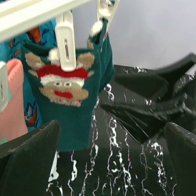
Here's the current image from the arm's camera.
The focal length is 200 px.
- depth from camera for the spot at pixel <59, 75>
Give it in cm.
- 21.2cm
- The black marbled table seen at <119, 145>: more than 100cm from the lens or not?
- no
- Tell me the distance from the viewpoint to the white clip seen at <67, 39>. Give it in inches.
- 6.9in
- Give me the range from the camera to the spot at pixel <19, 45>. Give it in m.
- 0.299m
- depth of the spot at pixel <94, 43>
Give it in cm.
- 20.4cm
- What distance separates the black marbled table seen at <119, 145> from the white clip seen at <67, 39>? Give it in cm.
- 45.5cm
